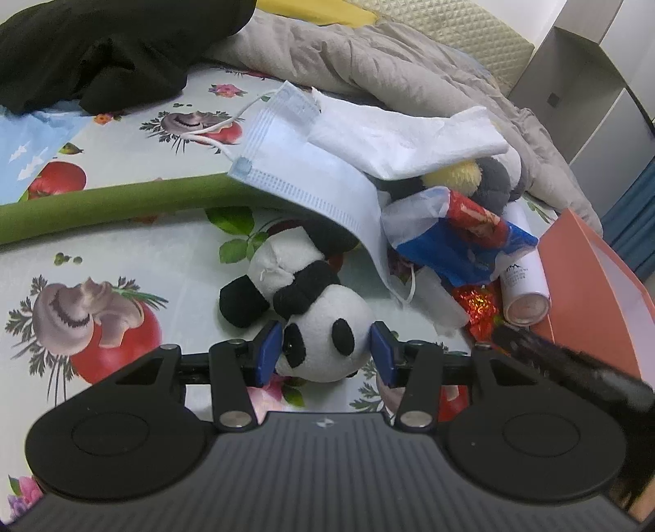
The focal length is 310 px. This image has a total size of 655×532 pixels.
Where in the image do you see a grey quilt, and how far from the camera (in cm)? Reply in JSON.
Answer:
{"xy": [389, 70], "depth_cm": 47.7}

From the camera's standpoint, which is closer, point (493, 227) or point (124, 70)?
point (493, 227)

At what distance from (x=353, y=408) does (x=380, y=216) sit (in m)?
0.14

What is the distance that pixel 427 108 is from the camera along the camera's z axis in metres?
0.50

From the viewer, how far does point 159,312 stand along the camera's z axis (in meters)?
0.18

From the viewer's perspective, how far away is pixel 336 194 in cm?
19.8

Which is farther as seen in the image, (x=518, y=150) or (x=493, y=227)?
(x=518, y=150)

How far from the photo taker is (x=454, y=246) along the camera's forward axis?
0.799 feet

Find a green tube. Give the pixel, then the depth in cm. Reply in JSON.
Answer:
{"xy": [102, 205], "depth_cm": 18.3}

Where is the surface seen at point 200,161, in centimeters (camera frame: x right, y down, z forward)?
(-12.6, -9.8, 28.0)

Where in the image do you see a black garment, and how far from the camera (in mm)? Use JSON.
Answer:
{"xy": [102, 49], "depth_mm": 229}

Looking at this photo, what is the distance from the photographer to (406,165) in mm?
229

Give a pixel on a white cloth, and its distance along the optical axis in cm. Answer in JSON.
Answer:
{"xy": [401, 139], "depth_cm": 25.5}

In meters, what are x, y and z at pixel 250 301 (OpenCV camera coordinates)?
(-0.044, 0.025, 0.175)

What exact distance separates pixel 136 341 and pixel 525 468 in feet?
0.65

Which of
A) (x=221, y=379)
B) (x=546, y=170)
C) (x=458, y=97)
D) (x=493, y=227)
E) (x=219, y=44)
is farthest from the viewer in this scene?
(x=546, y=170)

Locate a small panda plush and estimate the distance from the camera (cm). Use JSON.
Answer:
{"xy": [324, 327], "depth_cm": 14.2}

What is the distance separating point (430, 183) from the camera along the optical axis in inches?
9.45

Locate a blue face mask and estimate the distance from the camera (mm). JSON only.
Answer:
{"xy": [303, 180], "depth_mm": 186}

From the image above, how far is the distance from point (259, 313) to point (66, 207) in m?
0.17

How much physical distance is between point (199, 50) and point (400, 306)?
18.39 inches

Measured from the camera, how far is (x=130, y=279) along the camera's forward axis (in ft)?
0.59

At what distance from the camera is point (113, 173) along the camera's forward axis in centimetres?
23.0
